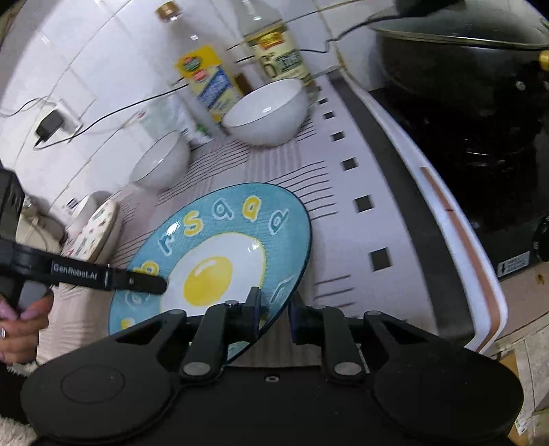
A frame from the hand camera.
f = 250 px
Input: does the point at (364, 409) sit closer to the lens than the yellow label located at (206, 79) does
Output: yes
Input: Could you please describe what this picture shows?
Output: The picture shows a decorated plate held at a tilt by a black gripper over a patterned counter, with white bowls, bottles and a dark pan on a stove in the background.
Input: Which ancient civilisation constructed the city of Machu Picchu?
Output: The Inca civilisation
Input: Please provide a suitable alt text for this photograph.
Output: A black gripper holds a blue, white and yellow plate above a kitchen counter.
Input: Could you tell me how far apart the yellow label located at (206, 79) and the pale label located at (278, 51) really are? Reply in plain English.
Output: Just about 11.2 cm.
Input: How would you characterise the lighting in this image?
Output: The lighting is rather dim, with the stove area on the right appearing especially dark.
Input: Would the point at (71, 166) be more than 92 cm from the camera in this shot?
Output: no
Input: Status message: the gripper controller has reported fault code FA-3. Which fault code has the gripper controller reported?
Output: The gripper controller has reported fault code FA-3.
